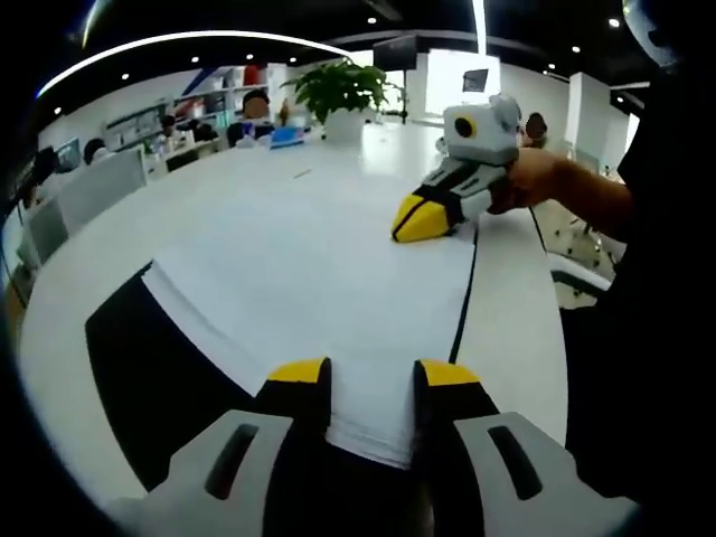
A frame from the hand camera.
**Find the distance between the spot at (474, 387) and the camera.**
7.3 cm

**Find the distance between the spot at (283, 79) and the camera.**
446.9 cm

**Find the distance between the spot at (413, 126) and the camera.**
146.4 cm

**Find the distance between the spot at (478, 337) and the camera.**
13.8 cm

**Find the distance between the spot at (458, 149) and the camera.**
22.2 cm

